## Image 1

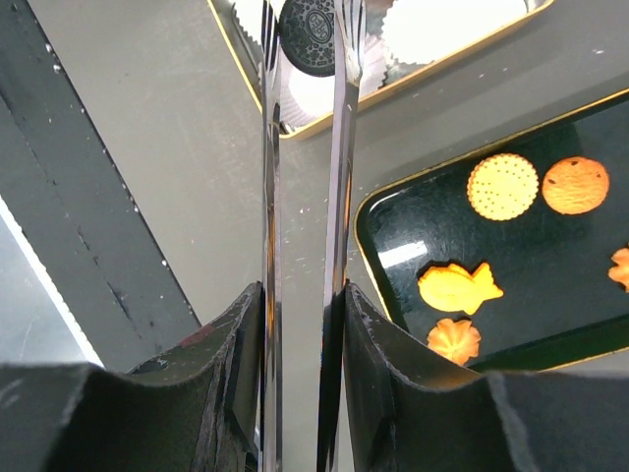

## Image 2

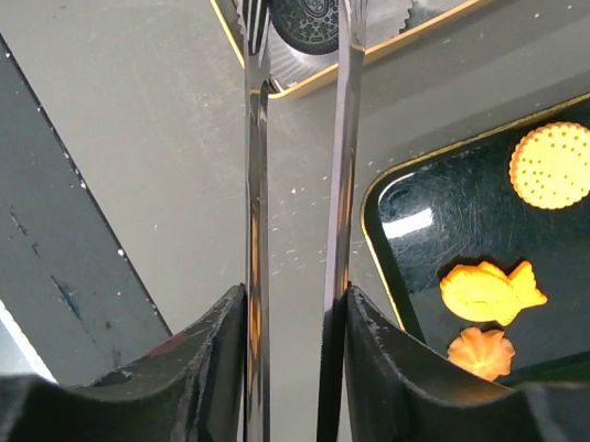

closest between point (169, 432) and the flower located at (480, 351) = Point (169, 432).
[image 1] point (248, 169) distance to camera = 31.9 cm.
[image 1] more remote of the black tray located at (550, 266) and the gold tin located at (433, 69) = The black tray.
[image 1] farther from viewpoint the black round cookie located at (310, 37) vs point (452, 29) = Point (452, 29).
